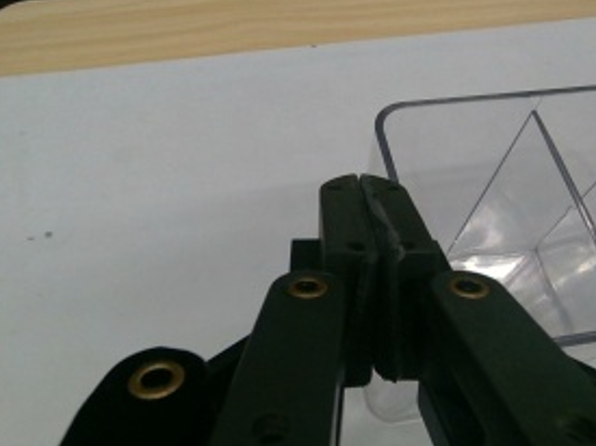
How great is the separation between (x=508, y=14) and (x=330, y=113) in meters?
0.168

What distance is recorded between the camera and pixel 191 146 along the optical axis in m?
0.237

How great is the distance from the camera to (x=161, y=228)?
215 mm

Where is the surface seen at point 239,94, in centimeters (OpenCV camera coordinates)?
(-3.1, -6.9, 25.2)

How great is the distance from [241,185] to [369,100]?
8.3 cm

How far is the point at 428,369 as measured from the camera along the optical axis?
0.264ft

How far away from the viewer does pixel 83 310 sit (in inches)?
7.77

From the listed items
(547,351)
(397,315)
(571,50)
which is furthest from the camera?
(571,50)

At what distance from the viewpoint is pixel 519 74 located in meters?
0.255

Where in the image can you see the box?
[571,180]

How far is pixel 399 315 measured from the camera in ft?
0.278

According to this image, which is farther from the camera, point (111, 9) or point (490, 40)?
point (111, 9)

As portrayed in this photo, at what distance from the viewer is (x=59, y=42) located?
0.990ft

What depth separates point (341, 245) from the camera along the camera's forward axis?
0.087 metres

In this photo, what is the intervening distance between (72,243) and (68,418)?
2.87 inches

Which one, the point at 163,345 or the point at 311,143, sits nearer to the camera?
the point at 163,345

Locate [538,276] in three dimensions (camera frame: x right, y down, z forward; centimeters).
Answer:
(10.6, 2.3, 20.1)

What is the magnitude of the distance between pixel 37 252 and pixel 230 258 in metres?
0.083
